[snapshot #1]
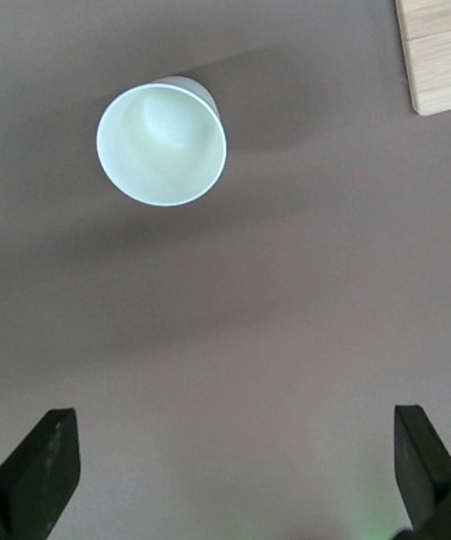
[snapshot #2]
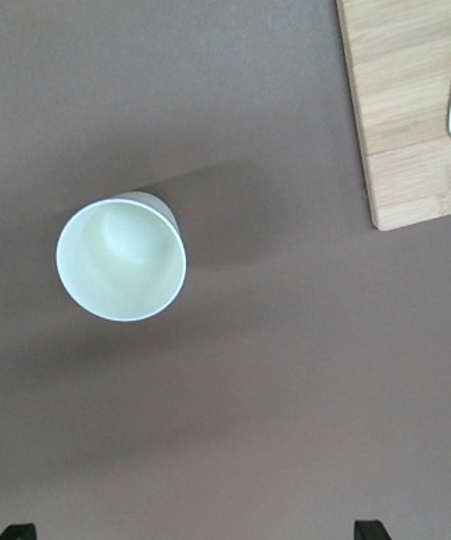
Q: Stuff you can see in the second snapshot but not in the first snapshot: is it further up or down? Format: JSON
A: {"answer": "up"}
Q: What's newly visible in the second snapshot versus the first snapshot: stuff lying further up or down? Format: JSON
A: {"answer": "up"}
